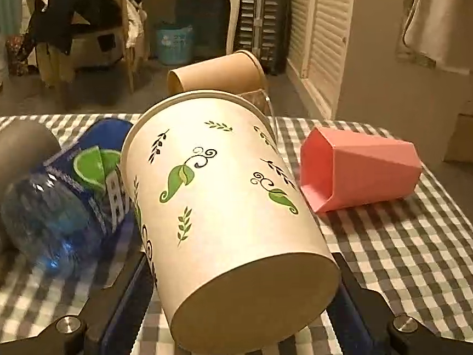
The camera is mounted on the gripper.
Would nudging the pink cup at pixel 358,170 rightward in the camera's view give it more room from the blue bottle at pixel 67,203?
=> yes
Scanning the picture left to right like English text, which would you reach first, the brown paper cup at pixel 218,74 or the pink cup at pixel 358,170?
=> the brown paper cup
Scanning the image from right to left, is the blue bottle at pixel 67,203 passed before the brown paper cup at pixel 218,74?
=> no
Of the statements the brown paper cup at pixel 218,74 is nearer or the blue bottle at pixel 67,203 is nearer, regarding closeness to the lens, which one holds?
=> the blue bottle is nearer
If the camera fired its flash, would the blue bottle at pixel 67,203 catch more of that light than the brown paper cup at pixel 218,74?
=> yes
